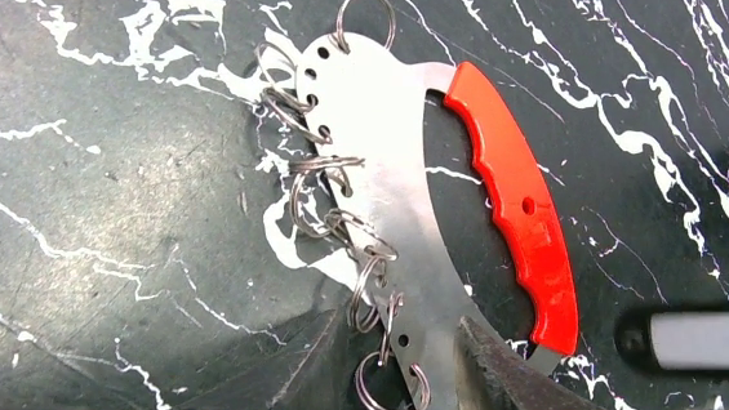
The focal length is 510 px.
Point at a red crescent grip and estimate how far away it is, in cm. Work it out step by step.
Location: (525, 217)
Edges: (464, 62), (572, 352)
Span in pixels = √((572 - 464)² + (352 - 62)²) = 309 px
True span ≈ 11.8 cm
Distance from the camera = focal length × true span / span in pixels = 510 × 11.8 / 309 = 19.5 cm
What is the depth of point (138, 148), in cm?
13.2
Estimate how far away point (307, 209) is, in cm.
15.3
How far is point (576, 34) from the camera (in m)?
0.235
